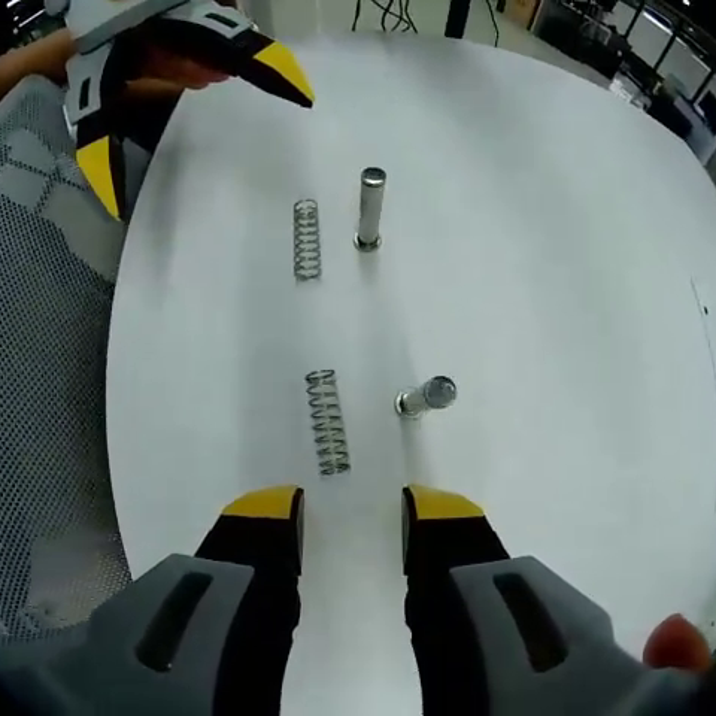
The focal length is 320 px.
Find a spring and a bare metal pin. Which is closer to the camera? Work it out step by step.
Spring: pixel (321, 381), depth ≈ 16.3 cm
Bare metal pin: pixel (437, 394), depth ≈ 10.3 cm
Comparison: 10.3 < 16.3
Answer: bare metal pin
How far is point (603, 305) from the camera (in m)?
0.17
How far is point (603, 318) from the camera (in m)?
0.17
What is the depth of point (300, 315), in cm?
17.3
